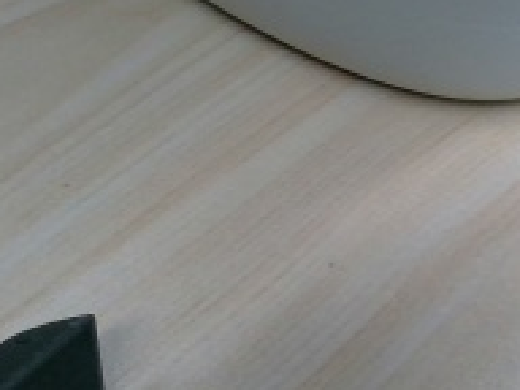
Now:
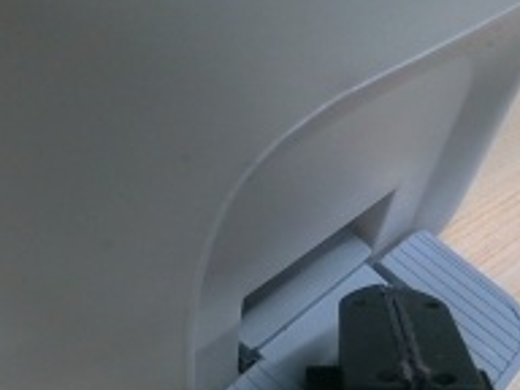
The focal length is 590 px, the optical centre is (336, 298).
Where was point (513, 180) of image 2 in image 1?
out of view
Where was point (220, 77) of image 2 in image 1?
out of view
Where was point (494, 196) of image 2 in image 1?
out of view
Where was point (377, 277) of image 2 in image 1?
out of view
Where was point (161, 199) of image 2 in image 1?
out of view
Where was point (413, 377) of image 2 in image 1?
out of view
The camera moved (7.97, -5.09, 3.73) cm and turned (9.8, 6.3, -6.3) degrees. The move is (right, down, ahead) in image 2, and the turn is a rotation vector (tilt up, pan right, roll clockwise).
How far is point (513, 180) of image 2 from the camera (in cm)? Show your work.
Match in image 1: out of view, so can't triangulate
Depth by eye ≈ 17.6 cm
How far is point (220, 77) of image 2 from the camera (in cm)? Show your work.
Match in image 1: out of view, so can't triangulate
Depth by eye ≈ 4.5 cm
